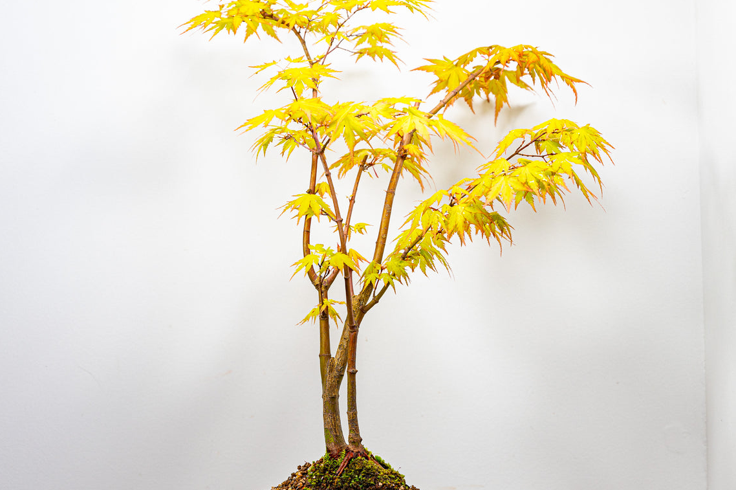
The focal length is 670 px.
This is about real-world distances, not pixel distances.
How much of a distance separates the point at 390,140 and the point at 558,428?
2.38 ft

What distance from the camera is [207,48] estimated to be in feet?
4.96

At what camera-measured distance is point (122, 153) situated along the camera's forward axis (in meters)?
1.49

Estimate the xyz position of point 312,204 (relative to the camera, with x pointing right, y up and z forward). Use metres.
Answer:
(-0.10, 0.07, 1.16)

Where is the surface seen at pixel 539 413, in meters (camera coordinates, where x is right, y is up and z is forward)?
(0.37, -0.37, 1.49)

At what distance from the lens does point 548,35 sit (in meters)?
1.54

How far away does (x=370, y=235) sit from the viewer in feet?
4.90

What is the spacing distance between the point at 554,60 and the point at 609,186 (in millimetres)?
309

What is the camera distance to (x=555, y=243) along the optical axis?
1.51m

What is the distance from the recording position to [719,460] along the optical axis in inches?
56.6

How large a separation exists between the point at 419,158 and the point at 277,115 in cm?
26

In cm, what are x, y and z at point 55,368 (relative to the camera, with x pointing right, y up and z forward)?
(-69, -27, 145)

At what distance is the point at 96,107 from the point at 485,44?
0.89 m

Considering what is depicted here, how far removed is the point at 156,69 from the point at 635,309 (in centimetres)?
120

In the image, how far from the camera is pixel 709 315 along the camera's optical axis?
1484 millimetres

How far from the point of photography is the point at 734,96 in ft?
4.53

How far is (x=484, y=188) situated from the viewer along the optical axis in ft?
3.65

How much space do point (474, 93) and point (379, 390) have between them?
2.22 ft
